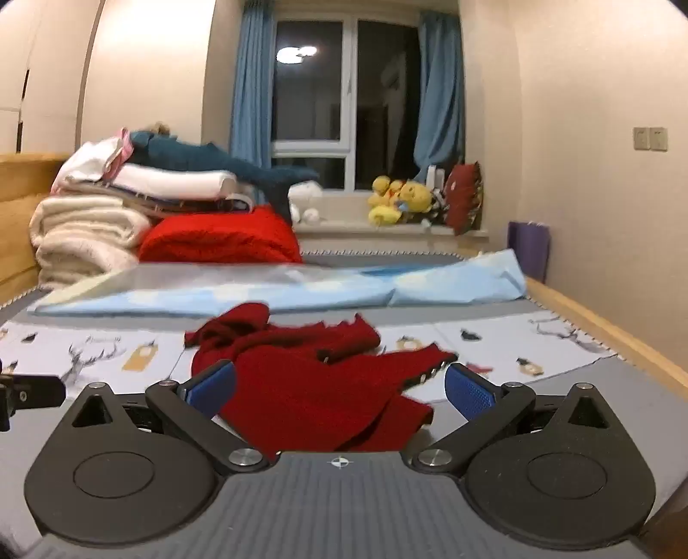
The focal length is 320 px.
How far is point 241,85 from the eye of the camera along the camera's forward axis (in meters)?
1.713

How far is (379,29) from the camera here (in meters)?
1.904

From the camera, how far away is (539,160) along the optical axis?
135.6 centimetres

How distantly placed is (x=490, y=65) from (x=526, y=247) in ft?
3.697

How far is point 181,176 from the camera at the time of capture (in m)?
0.990

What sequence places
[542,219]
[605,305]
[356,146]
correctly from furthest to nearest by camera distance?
[356,146]
[542,219]
[605,305]

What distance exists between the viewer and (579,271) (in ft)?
3.652

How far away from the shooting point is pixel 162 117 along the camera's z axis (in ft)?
4.145

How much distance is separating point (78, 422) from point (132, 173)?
1198 millimetres

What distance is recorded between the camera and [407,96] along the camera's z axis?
209.5 centimetres

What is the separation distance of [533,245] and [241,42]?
84.32 inches

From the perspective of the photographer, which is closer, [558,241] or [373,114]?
[558,241]

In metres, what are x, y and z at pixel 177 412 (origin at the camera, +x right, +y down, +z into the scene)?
(-0.041, 0.032, 0.071)

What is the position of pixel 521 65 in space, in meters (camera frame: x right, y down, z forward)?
(1.063, -1.302, 1.316)

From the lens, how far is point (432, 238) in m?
1.549

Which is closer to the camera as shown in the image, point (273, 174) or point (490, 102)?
point (273, 174)

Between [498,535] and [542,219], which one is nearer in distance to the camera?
[498,535]

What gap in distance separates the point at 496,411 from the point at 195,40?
187.4 cm

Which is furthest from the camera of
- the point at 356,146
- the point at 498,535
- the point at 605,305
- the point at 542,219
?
the point at 356,146

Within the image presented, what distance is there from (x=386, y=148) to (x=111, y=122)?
1849 mm

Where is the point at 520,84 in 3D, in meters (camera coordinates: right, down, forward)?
(1.040, -1.172, 1.355)

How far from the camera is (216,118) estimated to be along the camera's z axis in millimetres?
1479

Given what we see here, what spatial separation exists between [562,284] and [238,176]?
1.447 metres
